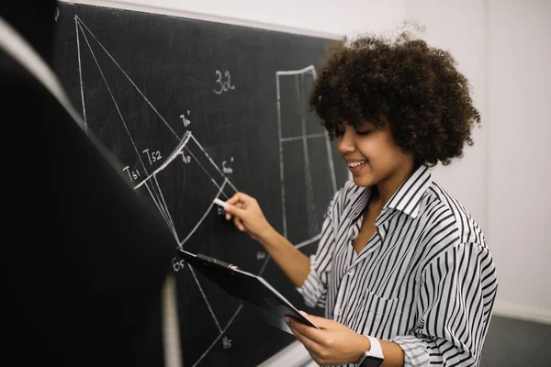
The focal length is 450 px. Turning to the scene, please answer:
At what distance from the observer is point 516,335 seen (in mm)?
2426

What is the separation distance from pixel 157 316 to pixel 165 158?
372 mm

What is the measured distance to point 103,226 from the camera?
88cm

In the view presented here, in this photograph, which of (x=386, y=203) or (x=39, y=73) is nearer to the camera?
(x=39, y=73)

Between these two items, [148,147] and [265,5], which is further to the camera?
[265,5]

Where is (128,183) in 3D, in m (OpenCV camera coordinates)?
(-0.32, 0.00, 0.99)

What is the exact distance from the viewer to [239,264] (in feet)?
4.43

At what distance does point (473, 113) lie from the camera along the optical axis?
45.0 inches

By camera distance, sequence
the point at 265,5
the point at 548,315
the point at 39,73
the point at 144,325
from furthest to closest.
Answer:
the point at 548,315 → the point at 265,5 → the point at 144,325 → the point at 39,73

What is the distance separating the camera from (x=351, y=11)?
196cm

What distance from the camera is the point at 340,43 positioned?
134cm

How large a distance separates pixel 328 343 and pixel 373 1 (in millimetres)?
1758

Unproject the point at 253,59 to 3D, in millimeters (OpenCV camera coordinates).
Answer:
(-68, -376, 1374)

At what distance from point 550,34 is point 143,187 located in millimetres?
2206

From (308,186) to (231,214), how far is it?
450 mm

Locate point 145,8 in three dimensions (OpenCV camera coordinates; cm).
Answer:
(-30, -40, 104)

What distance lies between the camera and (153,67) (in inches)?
42.1

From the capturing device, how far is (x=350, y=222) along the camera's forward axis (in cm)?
122

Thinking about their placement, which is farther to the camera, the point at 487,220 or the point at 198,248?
the point at 487,220

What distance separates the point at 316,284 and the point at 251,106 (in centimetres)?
56

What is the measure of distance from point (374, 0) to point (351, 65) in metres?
1.23

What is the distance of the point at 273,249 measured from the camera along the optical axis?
1.29 metres

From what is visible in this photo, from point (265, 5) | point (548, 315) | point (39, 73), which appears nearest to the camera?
point (39, 73)
